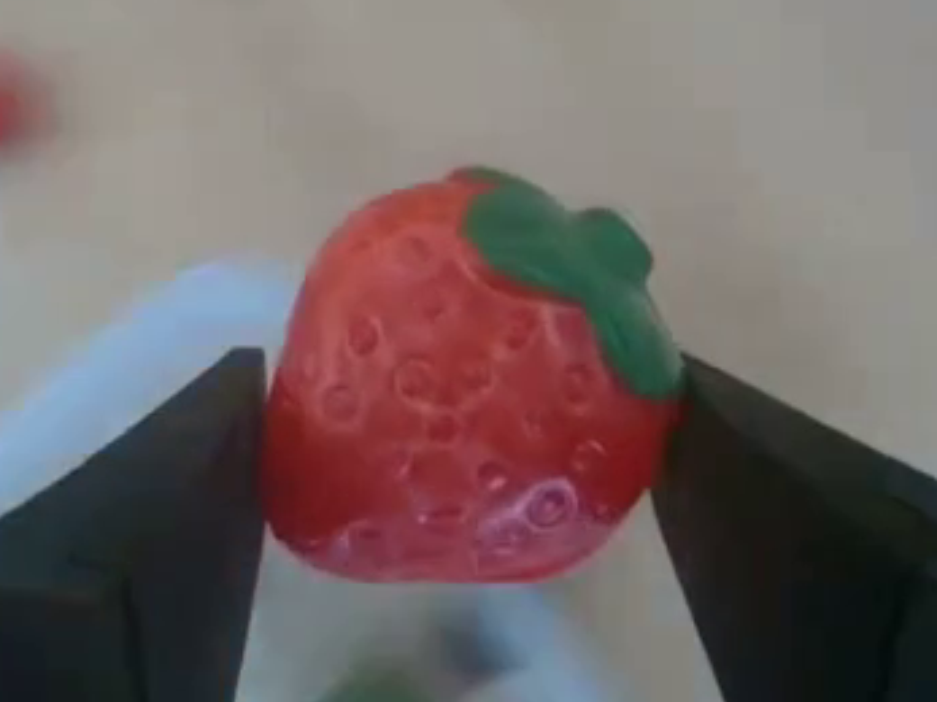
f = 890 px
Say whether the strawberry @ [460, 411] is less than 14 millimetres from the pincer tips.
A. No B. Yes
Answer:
A
